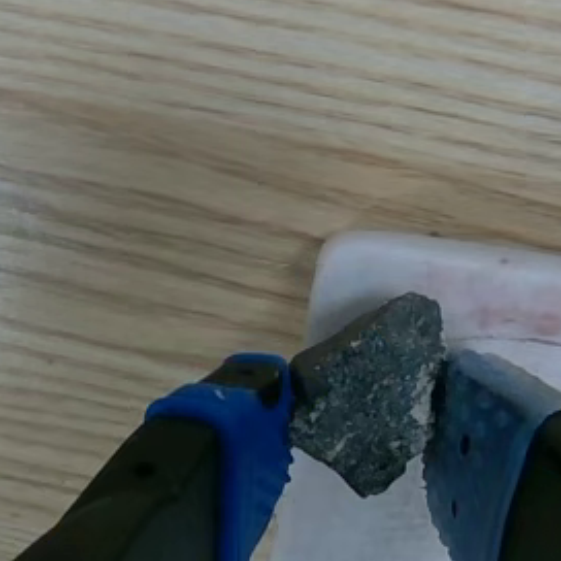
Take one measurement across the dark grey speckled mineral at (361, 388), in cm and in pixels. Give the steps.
True size ≈ 2.2 cm
Edge pixels: (291, 374), (430, 403)
Size in the image = sqrt((430 - 291)^2 + (403 - 374)^2) = 142 px
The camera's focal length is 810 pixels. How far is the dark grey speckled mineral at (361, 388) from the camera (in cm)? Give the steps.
Depth = focal length * true size / size in the image = 810 * 2.2 / 142 = 12.5 cm
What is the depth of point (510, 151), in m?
0.11
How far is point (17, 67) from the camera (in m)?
0.12
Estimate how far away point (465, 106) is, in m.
0.11
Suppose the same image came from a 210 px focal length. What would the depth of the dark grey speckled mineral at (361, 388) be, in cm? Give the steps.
Depth = focal length * true size / size in the image = 210 * 2.2 / 142 = 3.3 cm
